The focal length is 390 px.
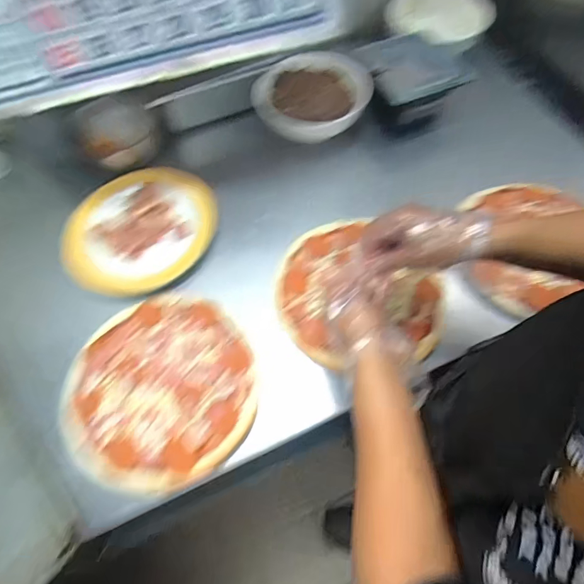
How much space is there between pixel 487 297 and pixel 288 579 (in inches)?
44.14

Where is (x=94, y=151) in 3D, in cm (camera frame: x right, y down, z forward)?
(-35.2, -25.6, 69.5)

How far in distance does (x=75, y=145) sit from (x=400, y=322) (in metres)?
0.624

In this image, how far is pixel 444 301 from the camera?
1.939ft

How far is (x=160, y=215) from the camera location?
0.674m

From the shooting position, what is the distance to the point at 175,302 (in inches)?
23.10

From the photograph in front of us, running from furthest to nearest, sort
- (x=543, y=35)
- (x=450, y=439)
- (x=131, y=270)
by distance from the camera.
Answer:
(x=543, y=35) > (x=131, y=270) > (x=450, y=439)

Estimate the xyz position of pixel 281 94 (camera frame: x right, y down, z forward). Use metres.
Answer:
(-0.019, -0.385, 0.727)

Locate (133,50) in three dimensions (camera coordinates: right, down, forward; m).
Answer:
(-0.202, -0.311, 0.486)

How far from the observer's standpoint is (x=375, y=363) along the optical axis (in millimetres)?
385

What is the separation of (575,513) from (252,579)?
1322 millimetres

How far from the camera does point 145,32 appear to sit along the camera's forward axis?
0.477 metres

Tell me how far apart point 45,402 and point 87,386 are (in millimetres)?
85

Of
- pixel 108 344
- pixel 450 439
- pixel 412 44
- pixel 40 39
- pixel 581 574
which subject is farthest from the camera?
pixel 412 44

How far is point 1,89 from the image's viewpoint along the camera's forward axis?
20.01 inches

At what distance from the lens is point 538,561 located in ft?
0.658

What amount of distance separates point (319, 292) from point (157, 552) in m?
1.111

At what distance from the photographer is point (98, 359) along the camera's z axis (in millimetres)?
573

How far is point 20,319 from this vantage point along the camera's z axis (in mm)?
622

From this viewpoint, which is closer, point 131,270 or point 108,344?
point 108,344

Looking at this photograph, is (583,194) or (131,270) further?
(583,194)

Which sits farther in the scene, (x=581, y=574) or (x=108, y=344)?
(x=108, y=344)

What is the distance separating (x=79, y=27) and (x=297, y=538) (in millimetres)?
1381
